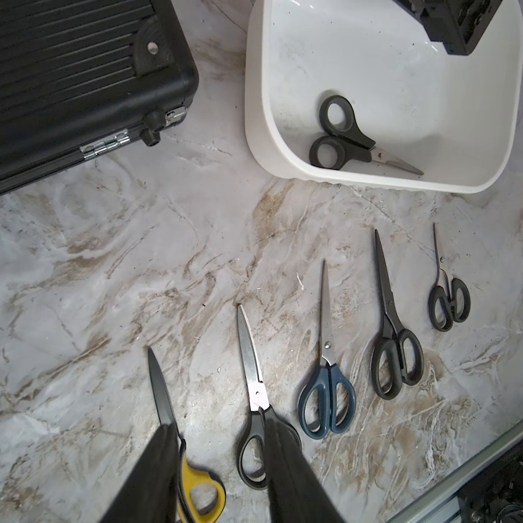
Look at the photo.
The along-axis distance from the fingertips to the blue-grey scissors at x=328, y=376 works out to 153 mm.
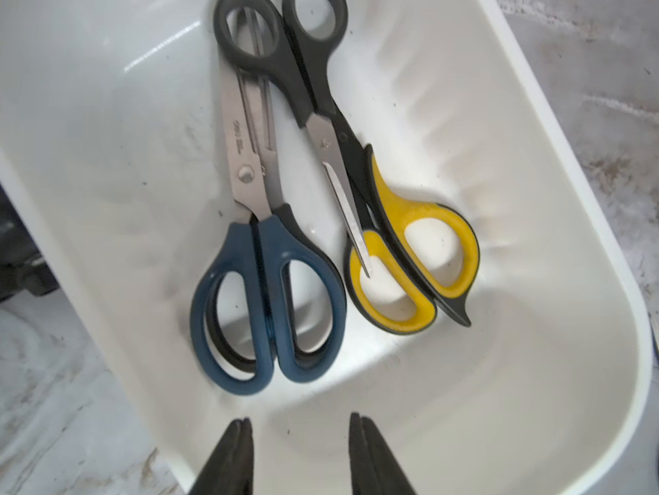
The along-axis distance from the fingertips to the blue-grey scissors at x=267, y=242 works out to 65 mm.
